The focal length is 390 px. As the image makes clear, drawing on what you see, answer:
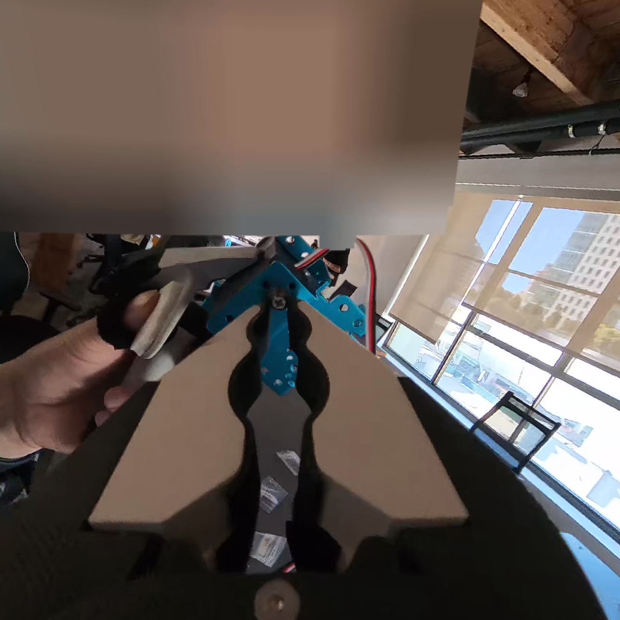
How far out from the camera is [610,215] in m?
3.804

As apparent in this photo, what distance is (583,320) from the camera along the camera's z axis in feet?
12.163

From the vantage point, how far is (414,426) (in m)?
0.082

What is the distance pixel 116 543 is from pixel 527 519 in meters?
0.067

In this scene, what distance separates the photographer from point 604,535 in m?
2.942

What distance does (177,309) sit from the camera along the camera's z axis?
18.4 centimetres

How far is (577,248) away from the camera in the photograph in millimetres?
3969

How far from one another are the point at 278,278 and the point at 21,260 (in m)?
2.170

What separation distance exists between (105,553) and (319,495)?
36 millimetres

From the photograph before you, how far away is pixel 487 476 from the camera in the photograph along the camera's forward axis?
2.82 inches

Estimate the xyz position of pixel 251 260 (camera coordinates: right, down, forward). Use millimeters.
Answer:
(-26, -20, 167)

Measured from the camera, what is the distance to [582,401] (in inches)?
137.64

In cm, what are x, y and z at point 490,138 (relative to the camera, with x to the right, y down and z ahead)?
(176.6, -169.0, 413.2)

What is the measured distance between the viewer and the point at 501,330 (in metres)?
4.400

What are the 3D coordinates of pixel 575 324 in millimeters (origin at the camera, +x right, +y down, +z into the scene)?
(2425, 160, 3753)
